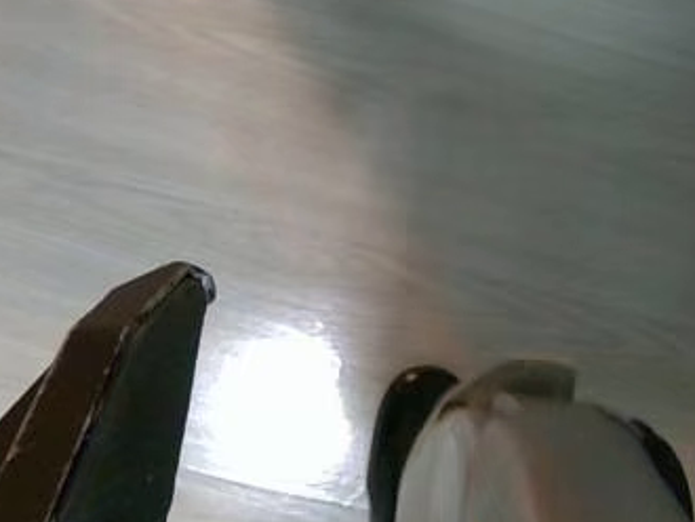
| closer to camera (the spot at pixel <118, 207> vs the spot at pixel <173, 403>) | The spot at pixel <173, 403>. |
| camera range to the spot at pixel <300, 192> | 59 cm. |
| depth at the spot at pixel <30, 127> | 59 cm. |
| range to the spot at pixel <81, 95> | 58 cm. |
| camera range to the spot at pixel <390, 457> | 59 cm. |
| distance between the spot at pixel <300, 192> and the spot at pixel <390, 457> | 19 cm. |
